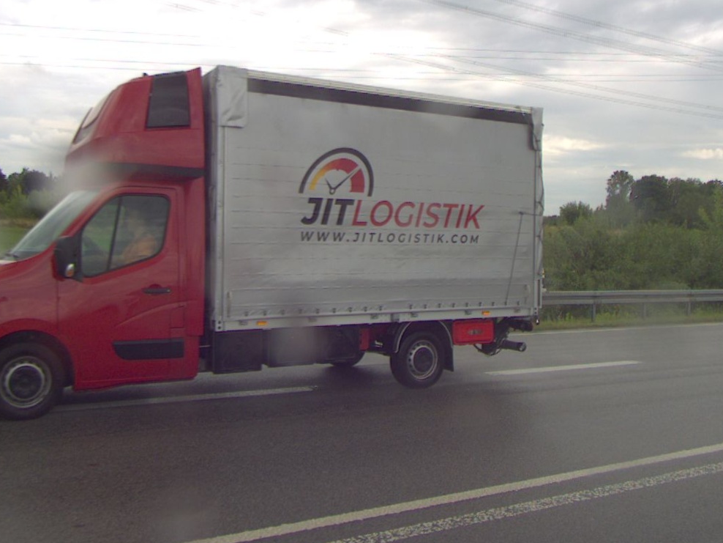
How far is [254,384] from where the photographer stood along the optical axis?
7633mm

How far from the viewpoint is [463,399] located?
7553 mm

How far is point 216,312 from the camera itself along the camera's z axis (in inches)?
278

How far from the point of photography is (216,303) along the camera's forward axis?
7.06 metres

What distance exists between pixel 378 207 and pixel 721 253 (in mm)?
29500

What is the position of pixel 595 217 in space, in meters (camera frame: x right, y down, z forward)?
(3.06, -0.69, 9.69)

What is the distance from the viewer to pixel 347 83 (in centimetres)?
761

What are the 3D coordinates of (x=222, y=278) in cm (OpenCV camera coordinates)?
(-139, 7, 709)

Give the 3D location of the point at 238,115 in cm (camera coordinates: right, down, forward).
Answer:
(-133, -161, 763)

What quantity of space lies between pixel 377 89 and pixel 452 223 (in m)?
1.74

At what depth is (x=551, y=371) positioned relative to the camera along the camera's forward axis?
9.48m

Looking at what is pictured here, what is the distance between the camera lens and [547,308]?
9278 mm

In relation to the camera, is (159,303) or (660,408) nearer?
(159,303)

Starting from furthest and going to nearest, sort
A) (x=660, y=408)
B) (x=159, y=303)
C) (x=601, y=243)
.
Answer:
(x=601, y=243) → (x=660, y=408) → (x=159, y=303)

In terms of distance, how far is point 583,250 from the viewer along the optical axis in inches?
377

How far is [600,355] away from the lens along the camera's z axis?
11.2 m

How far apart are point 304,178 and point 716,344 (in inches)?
366

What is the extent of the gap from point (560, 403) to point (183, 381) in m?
3.81

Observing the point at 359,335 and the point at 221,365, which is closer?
the point at 221,365

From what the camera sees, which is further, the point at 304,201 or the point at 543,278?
the point at 543,278

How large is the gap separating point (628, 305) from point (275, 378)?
1427 cm

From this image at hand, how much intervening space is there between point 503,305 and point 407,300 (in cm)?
147

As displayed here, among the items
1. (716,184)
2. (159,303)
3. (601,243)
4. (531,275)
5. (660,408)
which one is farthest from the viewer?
(716,184)
